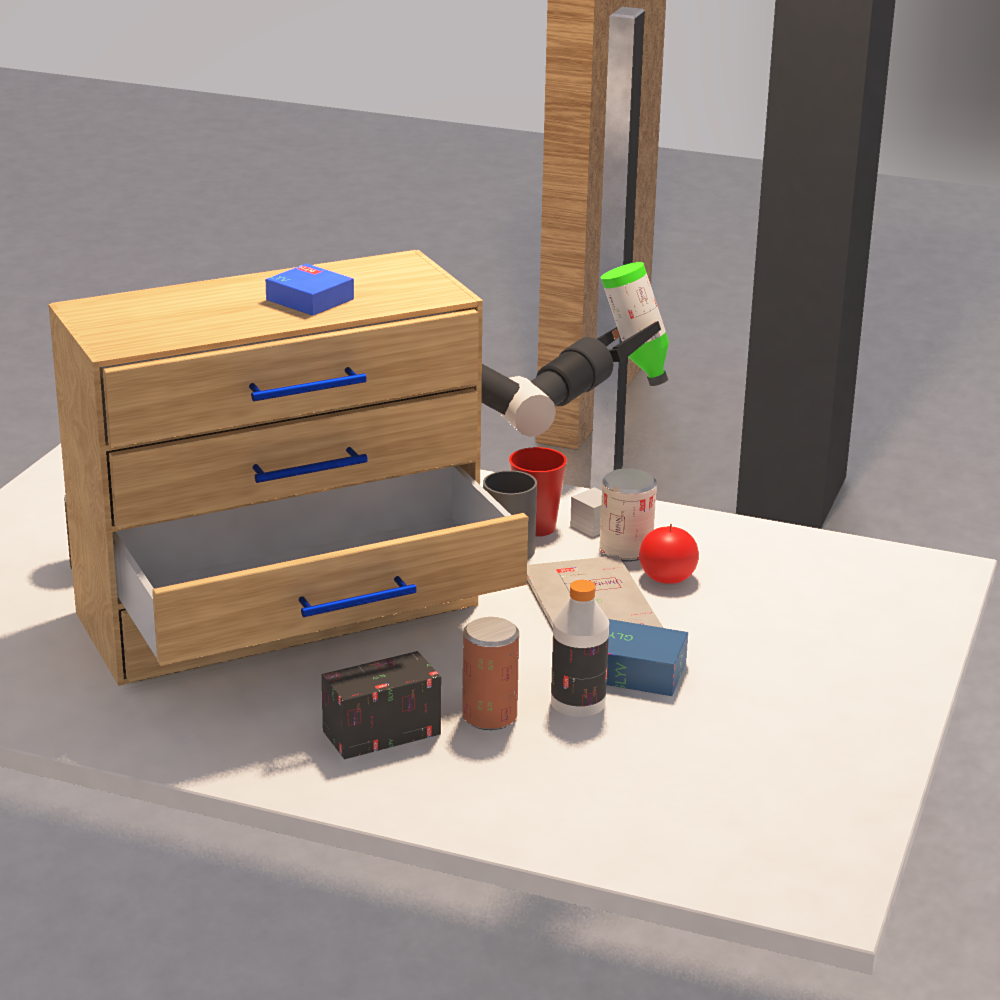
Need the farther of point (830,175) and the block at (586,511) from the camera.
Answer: point (830,175)
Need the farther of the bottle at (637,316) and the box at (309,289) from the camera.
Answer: the bottle
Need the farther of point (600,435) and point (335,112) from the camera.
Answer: point (335,112)
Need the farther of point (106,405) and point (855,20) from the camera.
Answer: point (855,20)
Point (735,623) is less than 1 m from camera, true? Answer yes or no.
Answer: no
